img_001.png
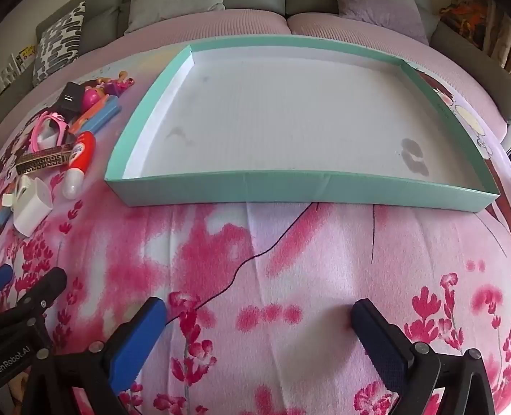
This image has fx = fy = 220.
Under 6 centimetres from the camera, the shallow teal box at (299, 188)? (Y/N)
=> N.
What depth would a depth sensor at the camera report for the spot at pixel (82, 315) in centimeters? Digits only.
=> 9.6
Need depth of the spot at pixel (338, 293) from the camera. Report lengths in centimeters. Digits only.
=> 10.2
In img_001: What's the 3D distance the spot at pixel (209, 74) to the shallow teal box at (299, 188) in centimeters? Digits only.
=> 19.6
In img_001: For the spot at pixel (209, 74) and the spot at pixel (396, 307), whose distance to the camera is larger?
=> spot at pixel (209, 74)
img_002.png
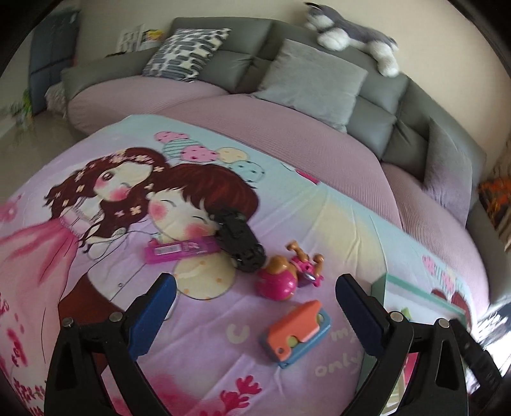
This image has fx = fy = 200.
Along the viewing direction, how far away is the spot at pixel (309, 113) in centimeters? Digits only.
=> 65.4
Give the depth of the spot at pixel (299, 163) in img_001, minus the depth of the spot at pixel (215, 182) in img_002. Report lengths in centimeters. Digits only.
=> -12.6
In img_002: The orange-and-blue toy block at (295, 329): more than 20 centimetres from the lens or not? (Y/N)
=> N.
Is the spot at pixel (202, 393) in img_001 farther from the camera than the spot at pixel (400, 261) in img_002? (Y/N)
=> N.
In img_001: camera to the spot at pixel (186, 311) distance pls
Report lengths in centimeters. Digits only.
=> 10.0
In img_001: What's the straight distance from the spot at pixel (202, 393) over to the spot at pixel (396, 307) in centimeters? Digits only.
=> 11.2
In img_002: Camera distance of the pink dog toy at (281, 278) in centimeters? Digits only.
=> 16.8
